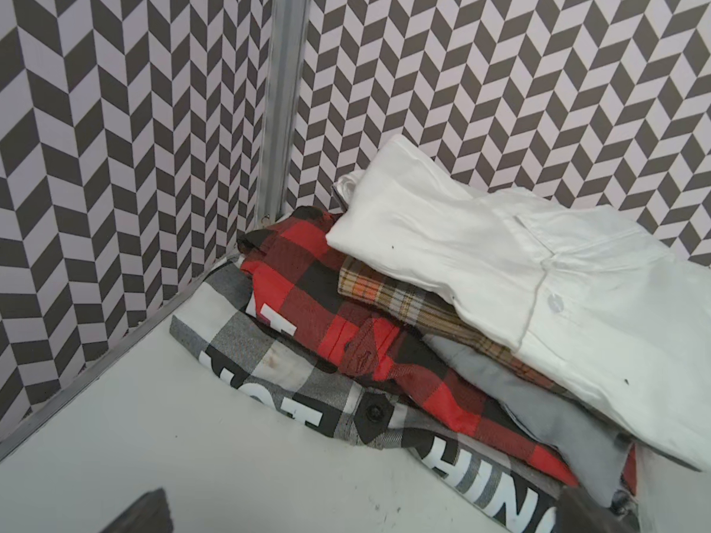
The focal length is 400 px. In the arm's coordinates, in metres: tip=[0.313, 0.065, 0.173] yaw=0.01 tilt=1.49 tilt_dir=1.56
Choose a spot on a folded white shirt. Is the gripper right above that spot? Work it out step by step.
Folded white shirt: at (568, 324)
Going straight down, the gripper lands: below the image
Error right in the image ≈ 0.161 m
Error up in the image ≈ 0.129 m
Image right, in the arm's axes = (cos(yaw), sin(yaw)) = (cos(0.01), sin(0.01)) = (1.000, 0.010)
Image up, in the arm's axes = (-sin(yaw), cos(yaw)) = (-0.010, 1.000)
Move = error right × image right + error up × image up = 0.161 × (1.000, 0.010) + 0.129 × (-0.010, 1.000) = (0.160, 0.131) m
New position = tip + move = (0.313, 0.065) + (0.160, 0.131) = (0.473, 0.196) m
Distance to move = √(0.160² + 0.131²) = 0.207 m
Lined up (within 0.02 m)? 0.207 ≥ 0.02, so no
